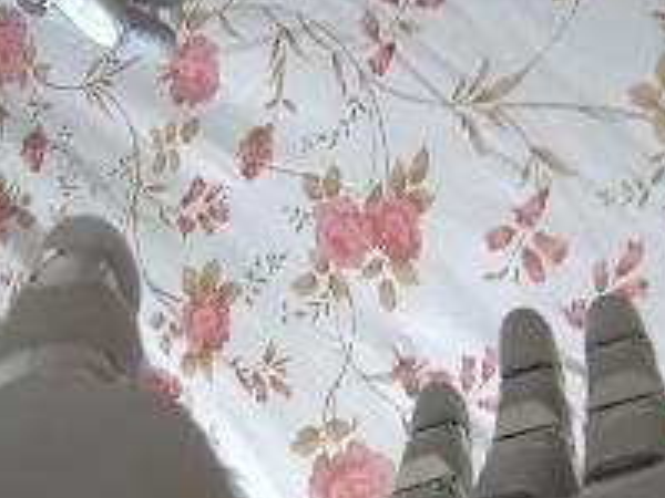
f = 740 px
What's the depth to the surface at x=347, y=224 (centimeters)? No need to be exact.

~61 centimeters

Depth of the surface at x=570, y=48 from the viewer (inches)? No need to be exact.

~21 inches

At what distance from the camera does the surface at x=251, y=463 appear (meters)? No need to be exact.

~0.65 meters

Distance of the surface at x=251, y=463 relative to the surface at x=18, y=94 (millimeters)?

~455 millimeters

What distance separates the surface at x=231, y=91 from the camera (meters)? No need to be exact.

~0.67 meters

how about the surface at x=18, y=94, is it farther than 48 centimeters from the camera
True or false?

True

